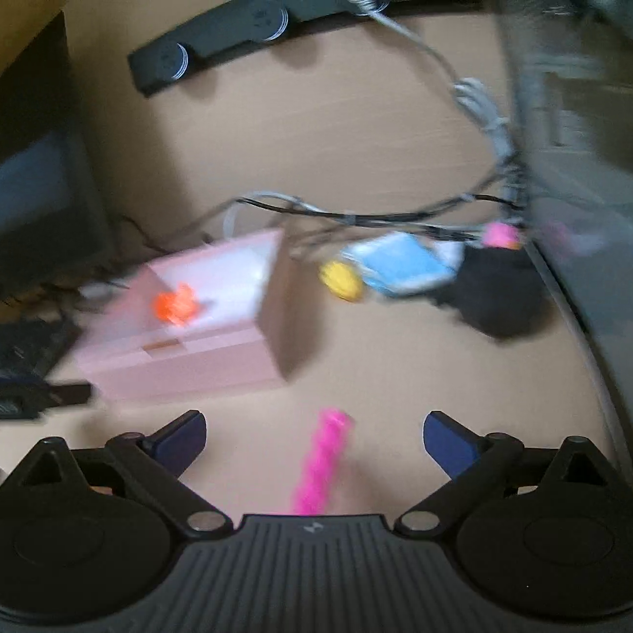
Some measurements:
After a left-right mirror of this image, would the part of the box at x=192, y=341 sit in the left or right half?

right

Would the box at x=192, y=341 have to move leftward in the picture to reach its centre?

no

